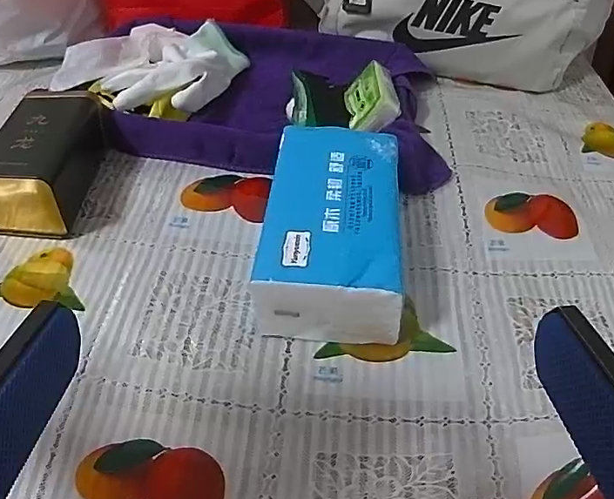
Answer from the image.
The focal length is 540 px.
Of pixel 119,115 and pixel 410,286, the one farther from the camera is pixel 119,115.
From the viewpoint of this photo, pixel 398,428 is 29.8 centimetres away.
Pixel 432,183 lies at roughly 44.2 centimetres from the camera.
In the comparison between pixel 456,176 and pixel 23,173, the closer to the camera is pixel 23,173.
